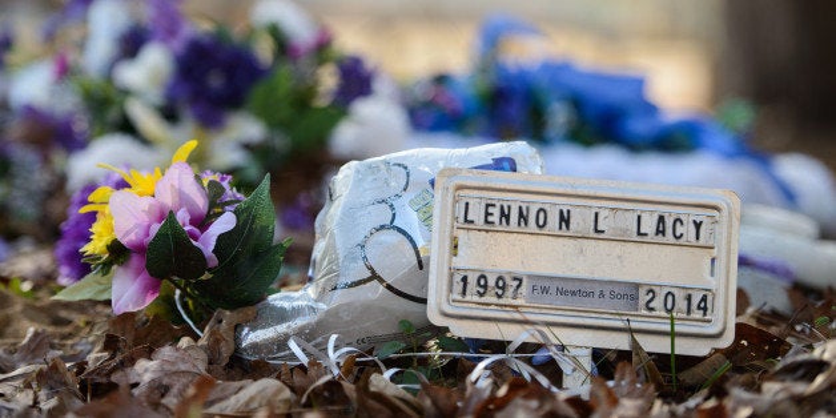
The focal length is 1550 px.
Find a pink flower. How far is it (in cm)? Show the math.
Pixel: (148, 224)
Opposite edges: (113, 312), (195, 177)
Span in pixels = sqrt((195 - 113)^2 + (312 - 177)^2) = 158 px
Actual span: about 7.5 cm
Distance from the camera = focal length * actual span / span in pixels = 1550 * 7.5 / 158 = 73.6 cm
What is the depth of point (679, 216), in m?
0.730
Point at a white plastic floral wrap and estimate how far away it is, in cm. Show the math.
Pixel: (372, 252)
Opposite edges: (268, 358), (505, 143)
Span in pixels = sqrt((505 - 268)^2 + (358 - 143)^2) = 320 px
Actual span: about 15.6 cm
Distance from the camera = focal length * actual span / span in pixels = 1550 * 15.6 / 320 = 75.6 cm
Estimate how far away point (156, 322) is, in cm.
79.1
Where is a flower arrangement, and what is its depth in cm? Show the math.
Pixel: (173, 240)
Opposite edges: (64, 242), (288, 242)
Span in pixels = 288 - 64 = 224 px
Actual span: about 10.8 cm
Distance from the camera = focal length * actual span / span in pixels = 1550 * 10.8 / 224 = 74.7 cm
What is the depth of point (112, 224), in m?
0.748
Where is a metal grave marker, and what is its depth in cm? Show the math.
Pixel: (585, 260)
Opposite edges: (433, 246), (736, 273)
Span in pixels = sqrt((736 - 433)^2 + (273 - 246)^2) = 304 px
Actual span: about 14.3 cm
Distance from the camera = focal length * actual span / span in pixels = 1550 * 14.3 / 304 = 72.9 cm
